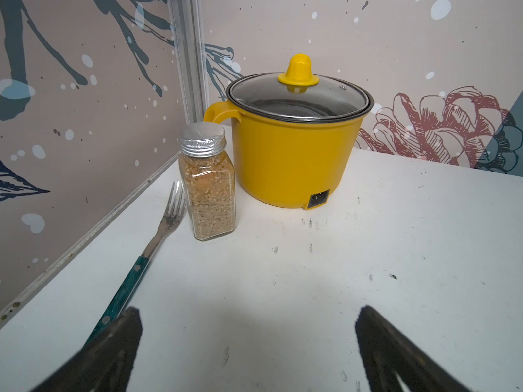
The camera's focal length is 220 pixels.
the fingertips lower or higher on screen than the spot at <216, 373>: higher
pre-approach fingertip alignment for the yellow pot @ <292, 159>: right 0.048 m, up 0.010 m
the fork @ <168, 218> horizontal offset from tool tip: left 0.099 m
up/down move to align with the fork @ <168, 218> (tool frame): down 0.063 m
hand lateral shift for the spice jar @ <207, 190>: left 0.038 m
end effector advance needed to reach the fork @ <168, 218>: 0.169 m
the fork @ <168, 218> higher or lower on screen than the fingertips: higher
